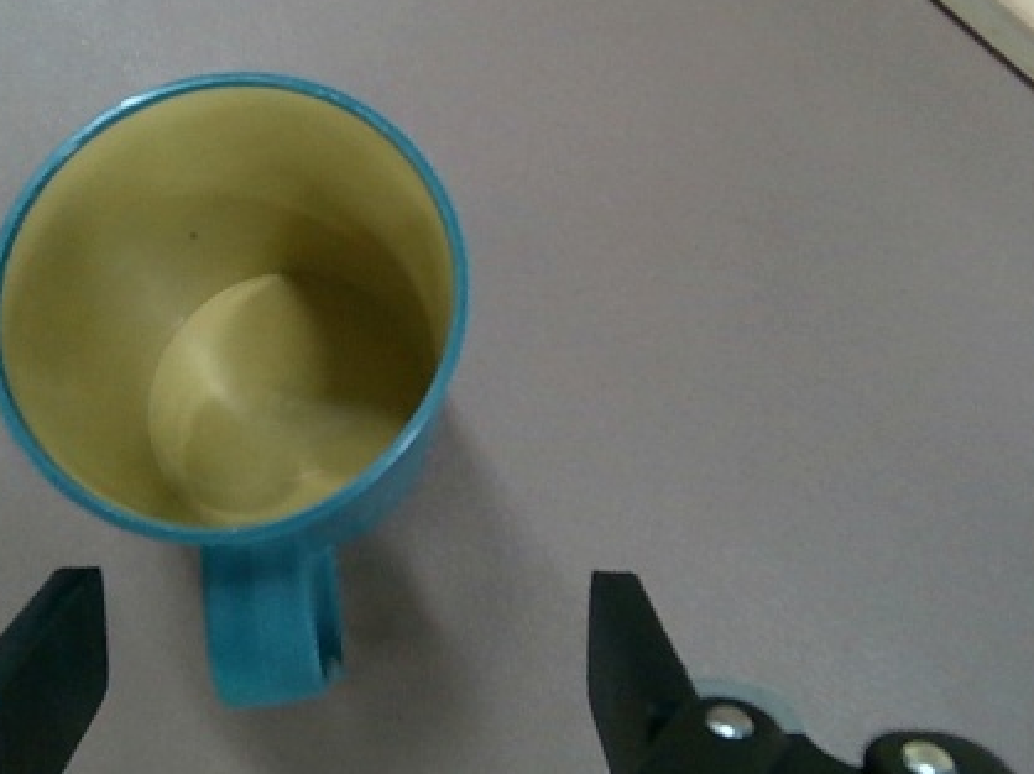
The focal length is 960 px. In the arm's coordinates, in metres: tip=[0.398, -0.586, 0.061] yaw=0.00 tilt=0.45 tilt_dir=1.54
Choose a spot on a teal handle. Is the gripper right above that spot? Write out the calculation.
Teal handle: pixel (275, 621)
Where the gripper would land: (350, 637)
Error right in the image ≈ -0.011 m
Error up in the image ≈ 0.003 m
Image right, in the arm's axes = (cos(yaw), sin(yaw)) = (cos(0.00), sin(0.00)) = (1.000, 0.000)
Image up, in the arm's axes = (-sin(yaw), cos(yaw)) = (0.000, 1.000)
Move = error right × image right + error up × image up = -0.011 × (1.000, 0.000) + 0.003 × (0.000, 1.000) = (-0.011, 0.003) m
Goal = tip + move = (0.398, -0.586) + (-0.011, 0.003) = (0.387, -0.583) m
Length of the move = √((-0.011)² + 0.003²) = 0.011 m
Lined up (within 0.02 m)? 0.011 < 0.02, so yes
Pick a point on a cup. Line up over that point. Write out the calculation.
Cup: pixel (226, 302)
Where the gripper would land: (350, 637)
Error right in the image ≈ -0.035 m
Error up in the image ≈ 0.085 m
Image right, in the arm's axes = (cos(yaw), sin(yaw)) = (cos(0.00), sin(0.00)) = (1.000, 0.000)
Image up, in the arm's axes = (-sin(yaw), cos(yaw)) = (0.000, 1.000)
Move = error right × image right + error up × image up = -0.035 × (1.000, 0.000) + 0.085 × (0.000, 1.000) = (-0.035, 0.085) m
Goal = tip + move = (0.398, -0.586) + (-0.035, 0.085) = (0.363, -0.501) m
Length of the move = √((-0.035)² + 0.085²) = 0.092 m
Lined up to begin with (within 0.02 m)? 0.092 ≥ 0.02, so no
